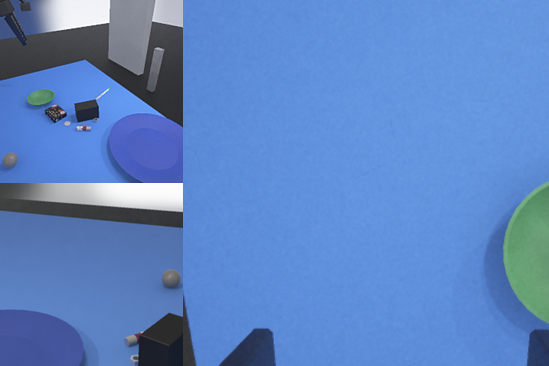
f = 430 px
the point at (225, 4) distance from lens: 377 mm
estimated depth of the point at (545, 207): 329 mm
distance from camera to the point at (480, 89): 352 mm
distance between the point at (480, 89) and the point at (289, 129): 160 mm
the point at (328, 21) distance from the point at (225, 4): 88 mm
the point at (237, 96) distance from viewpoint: 369 mm
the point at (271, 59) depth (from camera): 369 mm
